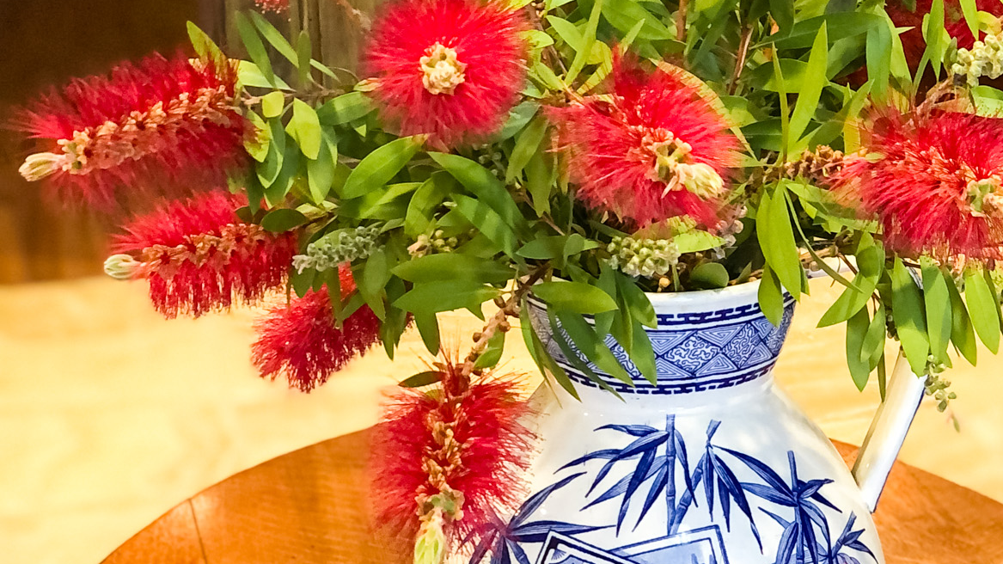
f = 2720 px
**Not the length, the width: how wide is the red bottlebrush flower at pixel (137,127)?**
approx. 45 millimeters

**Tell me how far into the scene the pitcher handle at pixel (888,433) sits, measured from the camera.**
approx. 1198 millimeters

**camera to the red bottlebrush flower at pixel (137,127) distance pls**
approx. 990 millimeters

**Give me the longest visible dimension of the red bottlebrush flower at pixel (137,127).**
approx. 82 millimeters

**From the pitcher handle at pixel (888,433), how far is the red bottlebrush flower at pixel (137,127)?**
approx. 379 millimeters

